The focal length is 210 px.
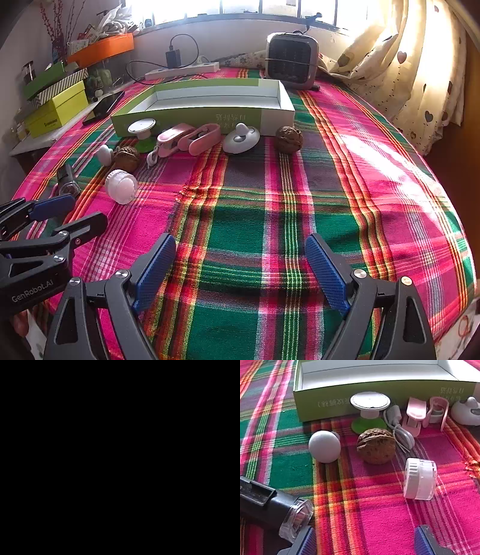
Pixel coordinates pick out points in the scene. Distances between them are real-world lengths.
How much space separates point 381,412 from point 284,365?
0.803 ft

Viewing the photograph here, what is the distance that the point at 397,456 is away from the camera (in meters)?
0.17

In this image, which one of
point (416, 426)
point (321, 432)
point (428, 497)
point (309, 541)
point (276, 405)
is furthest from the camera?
point (276, 405)

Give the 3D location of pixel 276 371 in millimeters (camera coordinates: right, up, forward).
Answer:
(-149, 157, 329)

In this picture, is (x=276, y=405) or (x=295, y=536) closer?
(x=295, y=536)

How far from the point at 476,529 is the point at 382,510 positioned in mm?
67

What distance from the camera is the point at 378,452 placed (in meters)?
0.15

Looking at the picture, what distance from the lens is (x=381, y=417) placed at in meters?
0.21

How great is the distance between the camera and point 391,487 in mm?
147

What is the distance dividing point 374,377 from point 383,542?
0.23m

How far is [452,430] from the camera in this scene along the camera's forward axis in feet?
0.64

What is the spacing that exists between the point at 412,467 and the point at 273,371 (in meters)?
0.32

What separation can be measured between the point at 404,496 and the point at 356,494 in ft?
0.11

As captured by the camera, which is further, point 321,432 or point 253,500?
point 321,432

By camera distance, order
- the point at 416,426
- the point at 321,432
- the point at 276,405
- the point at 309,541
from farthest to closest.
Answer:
the point at 276,405
the point at 416,426
the point at 321,432
the point at 309,541

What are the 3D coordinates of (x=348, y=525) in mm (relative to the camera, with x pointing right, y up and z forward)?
(-8, -42, 125)

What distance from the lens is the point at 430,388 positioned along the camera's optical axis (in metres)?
0.20

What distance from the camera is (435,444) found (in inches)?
7.09

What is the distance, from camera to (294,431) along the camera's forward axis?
198 mm

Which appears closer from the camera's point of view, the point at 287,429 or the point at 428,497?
the point at 428,497

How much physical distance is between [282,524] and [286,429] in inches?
4.58

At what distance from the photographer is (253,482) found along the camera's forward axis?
0.13 m

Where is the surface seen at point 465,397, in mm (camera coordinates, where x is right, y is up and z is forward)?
(125, 74, 219)
